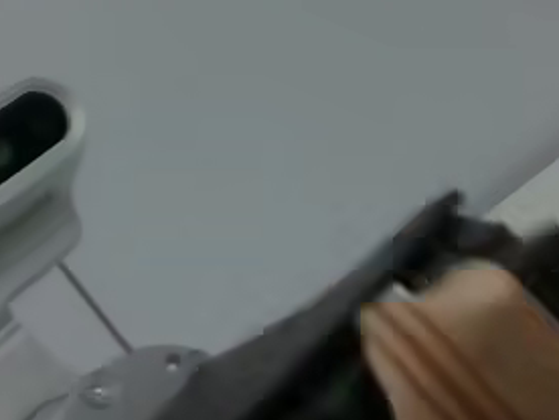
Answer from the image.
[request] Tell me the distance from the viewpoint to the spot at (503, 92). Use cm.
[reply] Approximately 81.4cm.
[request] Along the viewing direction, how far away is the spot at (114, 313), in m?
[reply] Approximately 0.786m.
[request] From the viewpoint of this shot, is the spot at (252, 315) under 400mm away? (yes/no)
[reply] No.
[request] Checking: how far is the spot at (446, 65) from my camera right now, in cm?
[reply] Approximately 80.1cm.
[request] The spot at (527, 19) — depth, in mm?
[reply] Approximately 805mm.
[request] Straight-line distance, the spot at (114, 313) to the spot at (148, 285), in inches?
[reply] Approximately 1.1in.
